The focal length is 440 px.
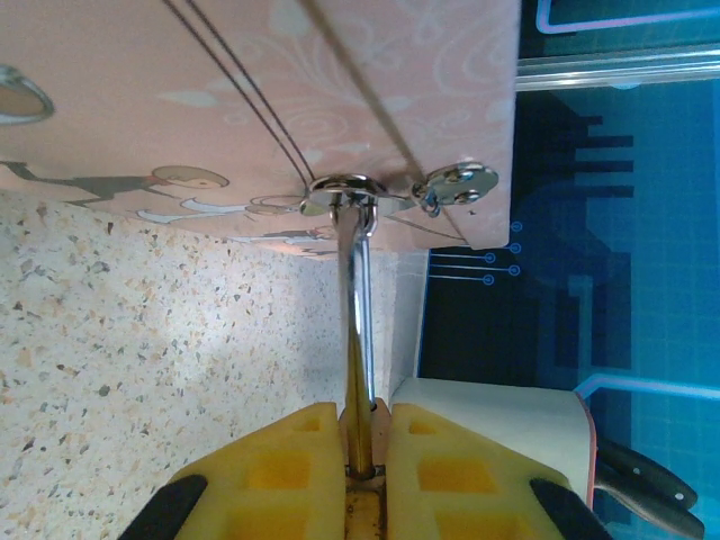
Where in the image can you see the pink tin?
(225, 79)

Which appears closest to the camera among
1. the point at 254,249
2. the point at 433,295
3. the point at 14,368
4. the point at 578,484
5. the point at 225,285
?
the point at 14,368

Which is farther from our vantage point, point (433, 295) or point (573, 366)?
point (433, 295)

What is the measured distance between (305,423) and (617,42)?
32.58 inches

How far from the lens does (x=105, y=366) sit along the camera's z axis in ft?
0.422

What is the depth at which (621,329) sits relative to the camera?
63.8 centimetres

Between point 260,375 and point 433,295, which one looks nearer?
point 260,375

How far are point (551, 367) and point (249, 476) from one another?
0.668 m

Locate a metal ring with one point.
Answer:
(347, 194)

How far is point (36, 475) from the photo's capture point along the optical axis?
0.363 ft

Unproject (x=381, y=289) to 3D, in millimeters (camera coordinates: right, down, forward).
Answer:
(21, 19, 419)

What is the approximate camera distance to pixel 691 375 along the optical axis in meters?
0.599

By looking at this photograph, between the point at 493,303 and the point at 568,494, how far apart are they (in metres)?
0.668

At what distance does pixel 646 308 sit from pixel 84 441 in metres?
0.713

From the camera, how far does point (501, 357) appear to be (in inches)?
26.69

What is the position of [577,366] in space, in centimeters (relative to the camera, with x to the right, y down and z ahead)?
(32.2, 14.3, 64.4)

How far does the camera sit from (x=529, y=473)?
0.207ft

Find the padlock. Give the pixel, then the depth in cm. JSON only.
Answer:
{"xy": [358, 321], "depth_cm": 7.7}

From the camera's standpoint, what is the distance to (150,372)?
0.478 ft

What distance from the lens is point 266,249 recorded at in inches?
8.38
